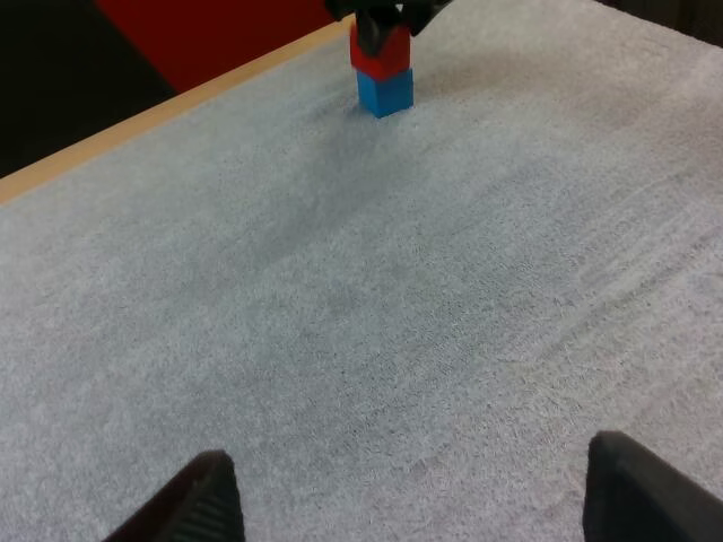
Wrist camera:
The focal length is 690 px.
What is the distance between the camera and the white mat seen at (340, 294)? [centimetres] Seen from the camera, the white mat seen at (340, 294) lies at a depth of 50.7 centimeters.
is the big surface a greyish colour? Yes, pale grey.
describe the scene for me A pale grey, textured surface fills most of the view, with a light tan edge and dark and deep red areas beyond it. Near the top, a red block sits on a blue one, with a dark gripper-like shape at the red block. Two dark fingertips show at the bottom corners.
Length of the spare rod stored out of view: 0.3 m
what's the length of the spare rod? 0.3 m
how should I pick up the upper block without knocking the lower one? Grip its sides gently, lift straight up.
